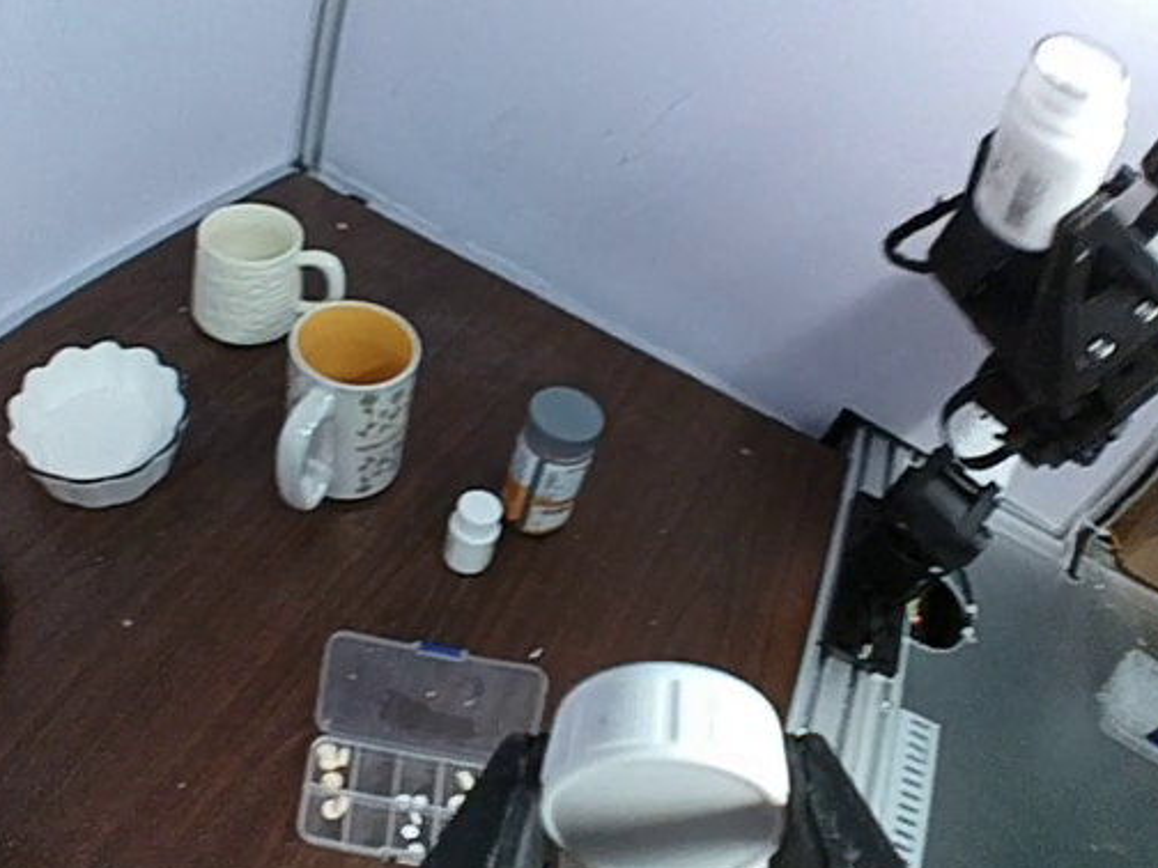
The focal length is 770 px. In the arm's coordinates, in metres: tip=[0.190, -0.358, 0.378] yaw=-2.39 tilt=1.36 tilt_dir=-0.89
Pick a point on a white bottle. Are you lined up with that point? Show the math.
White bottle: pixel (1060, 129)
Spot straight below the gripper: (664, 773)
Offset right in the picture: about 0.078 m
Offset up in the picture: about 0.131 m
Picture right, in the arm's axes = (cos(yaw), sin(yaw)) = (cos(-2.39), sin(-2.39)) = (-0.731, -0.683)
Picture up, in the arm's axes = (-sin(yaw), cos(yaw)) = (0.683, -0.731)
Move = offset right * picture right + offset up * picture up = 0.078 * (-0.731, -0.683) + 0.131 * (0.683, -0.731) = (0.032, -0.149) m
Target = tip + move = (0.190, -0.358) + (0.032, -0.149) = (0.222, -0.507) m
Length of the move = sqrt(0.032^2 + (-0.149)^2) = 0.152 m
Lined up (within 0.02 m)? 0.152 >= 0.02, so no
